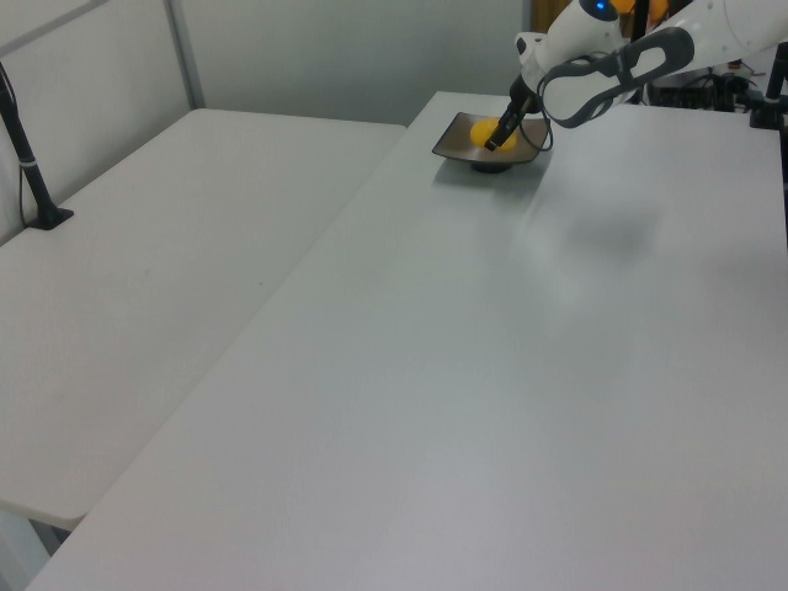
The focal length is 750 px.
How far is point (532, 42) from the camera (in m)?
1.338
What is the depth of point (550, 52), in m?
1.269
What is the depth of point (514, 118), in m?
1.398
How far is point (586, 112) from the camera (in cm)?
118.3
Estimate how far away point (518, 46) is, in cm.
135.7
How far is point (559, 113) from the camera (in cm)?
120.3
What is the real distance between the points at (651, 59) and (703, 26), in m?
0.078
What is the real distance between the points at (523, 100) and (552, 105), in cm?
17.2
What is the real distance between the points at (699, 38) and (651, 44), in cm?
6.4
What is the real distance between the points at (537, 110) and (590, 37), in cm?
19.3
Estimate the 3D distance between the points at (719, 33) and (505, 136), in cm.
45.4
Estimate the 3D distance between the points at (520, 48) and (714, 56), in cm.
39.0
